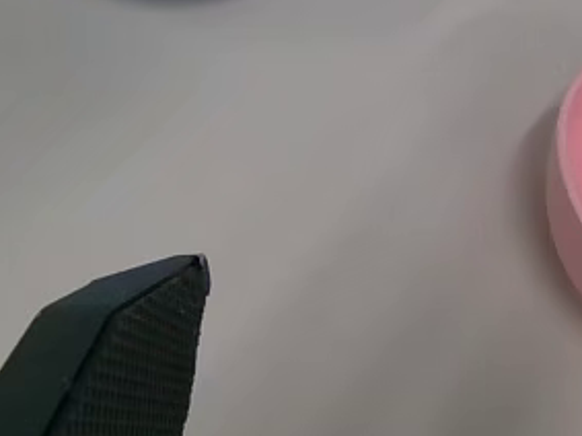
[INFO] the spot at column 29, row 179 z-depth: 11.0 inches
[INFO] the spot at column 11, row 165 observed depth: 11.0 inches
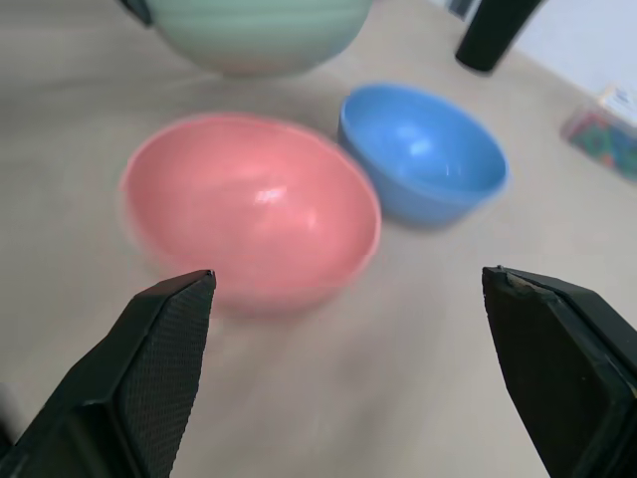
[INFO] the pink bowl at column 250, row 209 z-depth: 10.4 inches
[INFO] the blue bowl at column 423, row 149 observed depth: 14.0 inches
